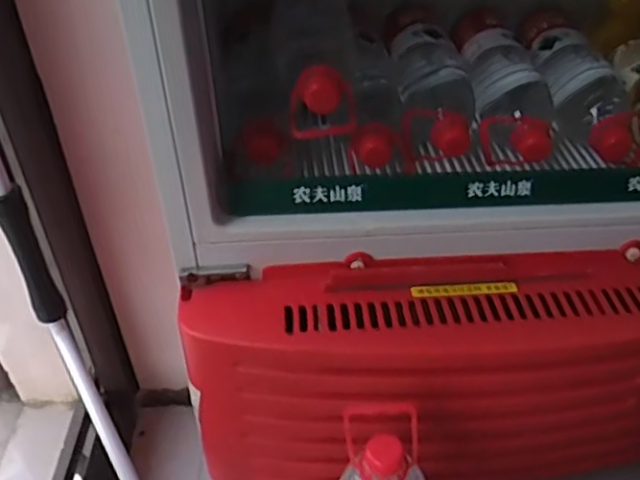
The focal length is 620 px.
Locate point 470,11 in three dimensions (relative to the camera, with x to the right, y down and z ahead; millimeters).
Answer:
(198, -301, 796)

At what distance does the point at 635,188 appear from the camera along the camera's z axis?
0.635 m

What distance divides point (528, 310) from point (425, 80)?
0.892 feet

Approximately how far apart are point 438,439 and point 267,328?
0.245 m

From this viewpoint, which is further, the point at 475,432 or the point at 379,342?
the point at 475,432

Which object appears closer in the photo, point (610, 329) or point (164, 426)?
point (610, 329)

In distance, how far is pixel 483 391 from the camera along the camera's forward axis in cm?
62.5

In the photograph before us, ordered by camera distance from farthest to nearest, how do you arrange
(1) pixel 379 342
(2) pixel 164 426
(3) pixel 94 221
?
(2) pixel 164 426, (3) pixel 94 221, (1) pixel 379 342

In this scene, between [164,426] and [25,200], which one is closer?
[25,200]

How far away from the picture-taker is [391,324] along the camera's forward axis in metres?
0.595

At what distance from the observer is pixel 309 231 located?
0.617 meters

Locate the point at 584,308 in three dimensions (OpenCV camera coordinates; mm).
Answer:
(271, 70, 615)

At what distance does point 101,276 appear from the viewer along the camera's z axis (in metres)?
0.775

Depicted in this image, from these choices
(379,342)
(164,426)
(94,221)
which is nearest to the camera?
(379,342)

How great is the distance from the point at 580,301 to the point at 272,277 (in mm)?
317

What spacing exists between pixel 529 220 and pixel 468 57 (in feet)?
0.680

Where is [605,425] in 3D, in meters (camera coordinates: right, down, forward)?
(0.313, 0.204, 0.657)

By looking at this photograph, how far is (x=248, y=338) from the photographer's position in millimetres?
589

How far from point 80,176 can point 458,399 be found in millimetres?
461

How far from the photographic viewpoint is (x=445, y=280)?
63.1 cm

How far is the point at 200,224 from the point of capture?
23.08 inches

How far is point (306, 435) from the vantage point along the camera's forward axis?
655mm

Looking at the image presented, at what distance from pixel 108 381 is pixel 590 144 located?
0.653 metres
